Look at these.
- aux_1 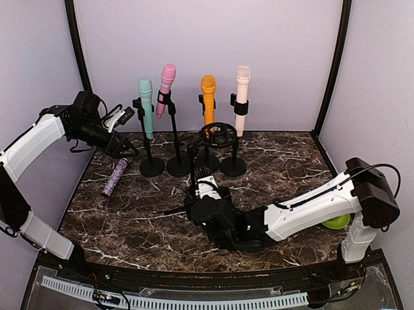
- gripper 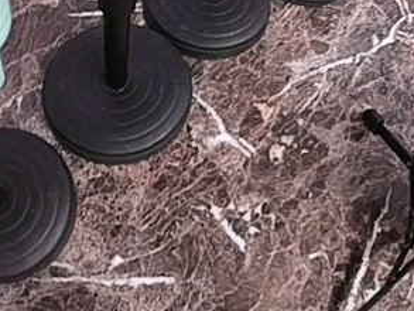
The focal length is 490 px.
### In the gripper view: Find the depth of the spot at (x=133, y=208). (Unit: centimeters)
It's 33.9 cm away.

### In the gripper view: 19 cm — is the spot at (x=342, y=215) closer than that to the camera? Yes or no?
no

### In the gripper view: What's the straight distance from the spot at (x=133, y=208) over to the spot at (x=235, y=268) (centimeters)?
8.3 cm

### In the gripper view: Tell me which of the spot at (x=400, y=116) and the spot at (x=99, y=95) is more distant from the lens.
I think the spot at (x=400, y=116).

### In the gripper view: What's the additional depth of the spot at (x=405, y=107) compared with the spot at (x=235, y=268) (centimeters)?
About 6.7 cm.

